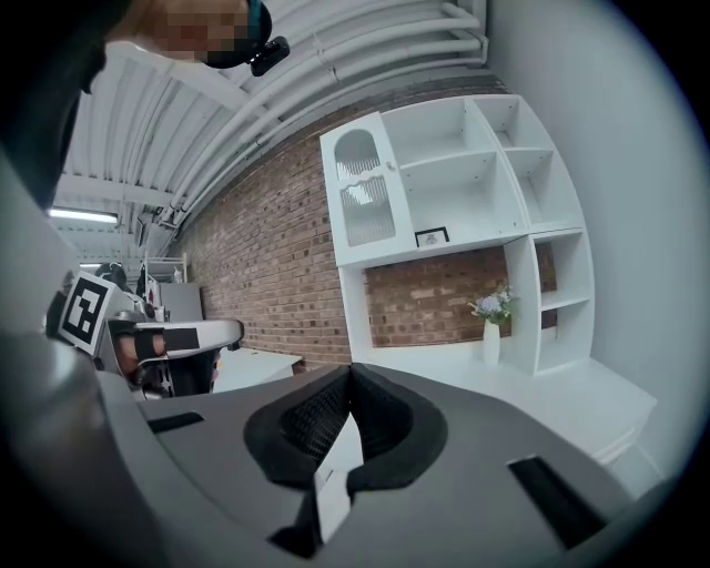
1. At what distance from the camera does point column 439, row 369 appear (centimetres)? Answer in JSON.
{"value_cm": 62.6}
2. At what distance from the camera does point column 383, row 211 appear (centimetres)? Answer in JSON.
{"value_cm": 56.1}
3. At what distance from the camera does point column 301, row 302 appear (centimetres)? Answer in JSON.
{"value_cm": 109.5}
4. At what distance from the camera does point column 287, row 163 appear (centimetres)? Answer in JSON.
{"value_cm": 115.1}
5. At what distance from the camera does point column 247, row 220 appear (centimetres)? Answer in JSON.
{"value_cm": 131.9}
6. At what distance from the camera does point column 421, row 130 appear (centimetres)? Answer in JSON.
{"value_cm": 63.1}
